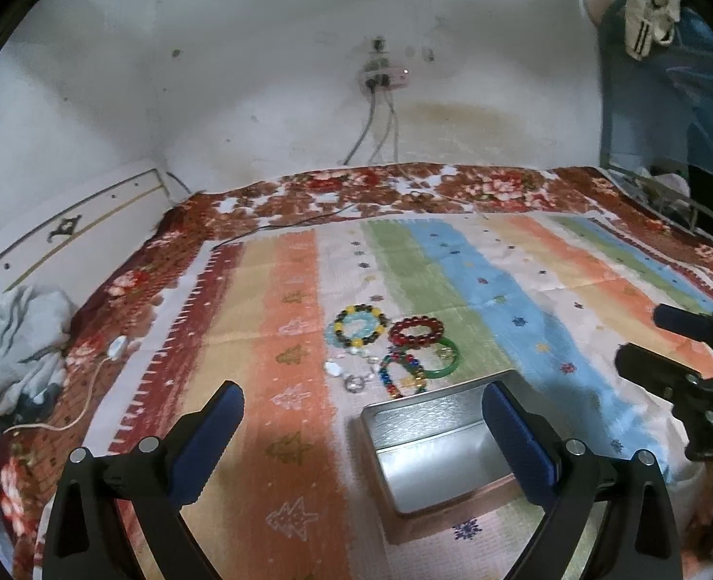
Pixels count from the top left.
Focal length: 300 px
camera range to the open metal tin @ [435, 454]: 22.8 cm
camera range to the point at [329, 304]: 45.5 cm
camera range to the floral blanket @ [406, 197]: 94.6 cm
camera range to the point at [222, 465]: 21.7 cm
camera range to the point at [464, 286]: 47.6 cm
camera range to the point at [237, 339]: 39.6 cm
